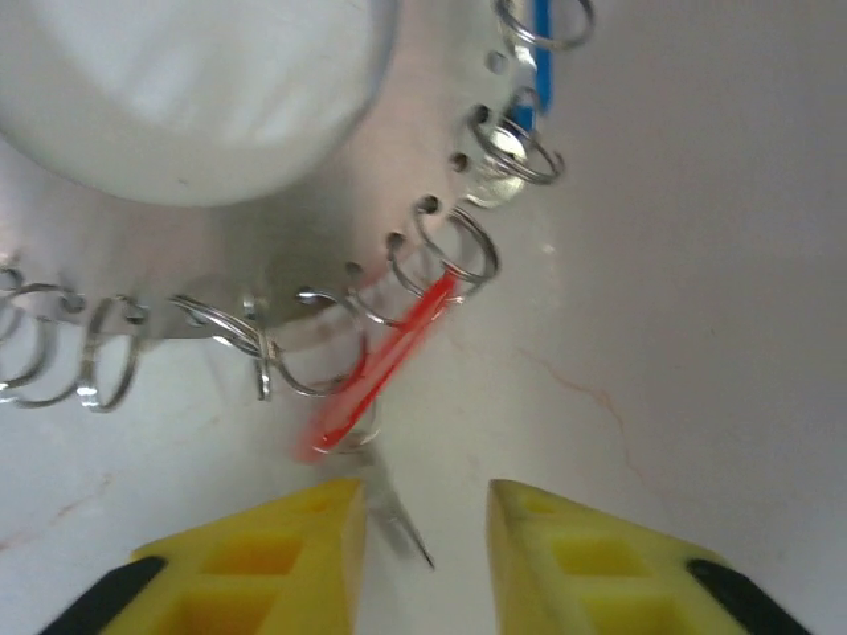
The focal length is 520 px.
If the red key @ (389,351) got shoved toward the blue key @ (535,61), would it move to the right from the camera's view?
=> yes
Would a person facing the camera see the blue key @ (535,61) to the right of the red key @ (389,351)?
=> no
